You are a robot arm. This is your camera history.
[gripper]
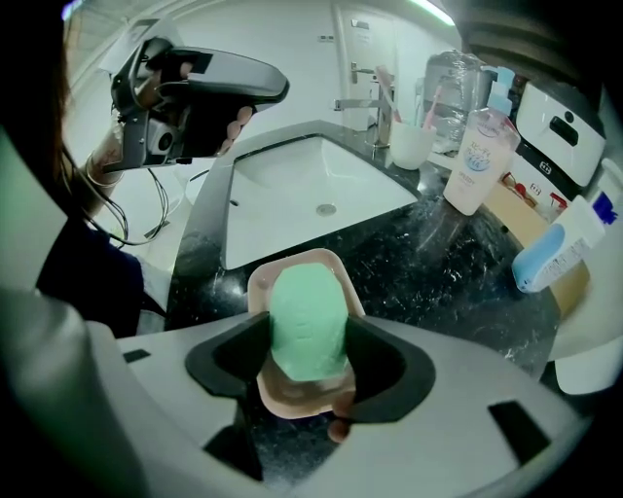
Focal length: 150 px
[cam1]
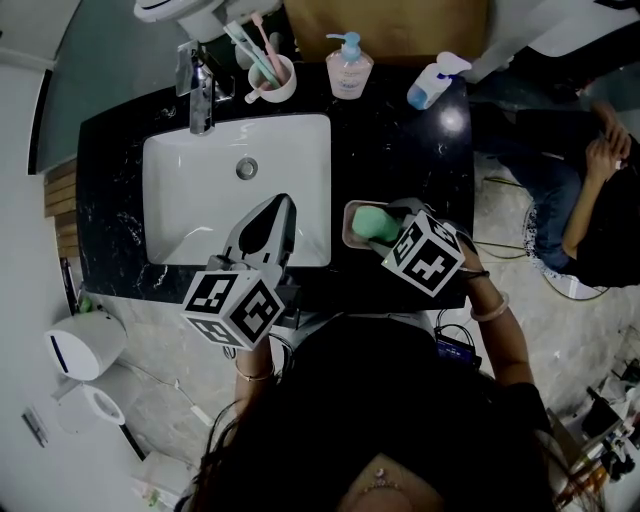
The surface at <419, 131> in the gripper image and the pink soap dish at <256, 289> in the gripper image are 0.31 meters apart.
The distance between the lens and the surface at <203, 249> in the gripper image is 0.18 meters.
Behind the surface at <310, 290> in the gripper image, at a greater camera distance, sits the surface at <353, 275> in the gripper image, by 0.03 meters.
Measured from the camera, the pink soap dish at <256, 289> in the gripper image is 0.13 meters away.
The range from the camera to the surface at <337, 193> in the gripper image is 0.40 meters.
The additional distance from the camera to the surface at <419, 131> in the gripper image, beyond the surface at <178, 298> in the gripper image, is 0.03 meters.
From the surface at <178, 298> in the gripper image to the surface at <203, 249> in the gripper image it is 0.07 meters.
